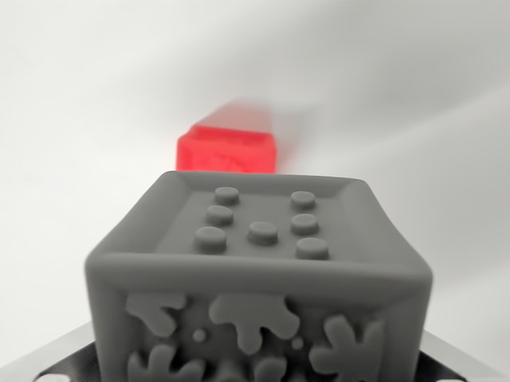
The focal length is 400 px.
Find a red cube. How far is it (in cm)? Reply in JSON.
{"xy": [205, 149], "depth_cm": 21.9}
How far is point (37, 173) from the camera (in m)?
0.278
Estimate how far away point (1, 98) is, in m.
0.263
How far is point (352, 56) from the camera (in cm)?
25.4
